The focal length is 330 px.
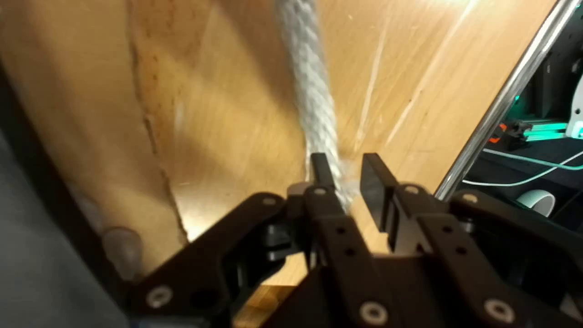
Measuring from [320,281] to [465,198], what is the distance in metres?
0.068

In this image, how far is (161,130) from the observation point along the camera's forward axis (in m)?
0.159

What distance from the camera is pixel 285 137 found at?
0.188 meters

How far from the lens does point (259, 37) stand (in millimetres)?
156

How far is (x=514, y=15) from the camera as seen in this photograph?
8.34 inches

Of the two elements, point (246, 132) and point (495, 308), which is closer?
point (495, 308)

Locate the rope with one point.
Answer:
(314, 91)

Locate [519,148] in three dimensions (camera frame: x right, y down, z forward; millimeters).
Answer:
(345, -26, 510)

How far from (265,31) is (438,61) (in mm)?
113

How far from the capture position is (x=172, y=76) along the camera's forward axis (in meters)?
0.149

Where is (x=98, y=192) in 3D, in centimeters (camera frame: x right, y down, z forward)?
(-5.8, 0.8, 10.0)

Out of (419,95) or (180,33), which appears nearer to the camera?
(180,33)

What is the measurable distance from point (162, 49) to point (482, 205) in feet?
0.459

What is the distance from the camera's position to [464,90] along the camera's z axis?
0.740 feet

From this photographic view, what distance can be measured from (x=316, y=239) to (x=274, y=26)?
0.106 meters

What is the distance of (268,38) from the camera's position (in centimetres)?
15.8

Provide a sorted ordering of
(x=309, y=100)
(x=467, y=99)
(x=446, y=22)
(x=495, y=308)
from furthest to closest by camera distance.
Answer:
1. (x=467, y=99)
2. (x=446, y=22)
3. (x=309, y=100)
4. (x=495, y=308)

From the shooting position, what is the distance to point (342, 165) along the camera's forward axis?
214 millimetres
